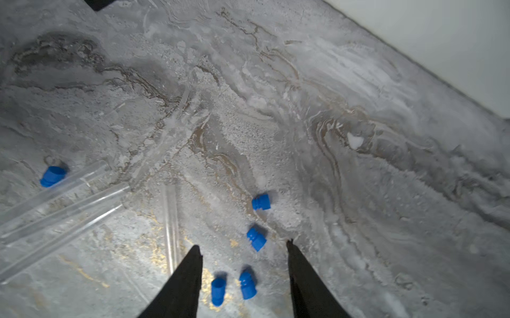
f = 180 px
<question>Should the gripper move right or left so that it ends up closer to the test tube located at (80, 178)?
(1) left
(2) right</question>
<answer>(1)</answer>
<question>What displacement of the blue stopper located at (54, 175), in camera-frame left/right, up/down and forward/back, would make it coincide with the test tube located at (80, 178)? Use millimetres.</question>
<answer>Right: 20 mm, down: 4 mm, forward: 10 mm.</answer>
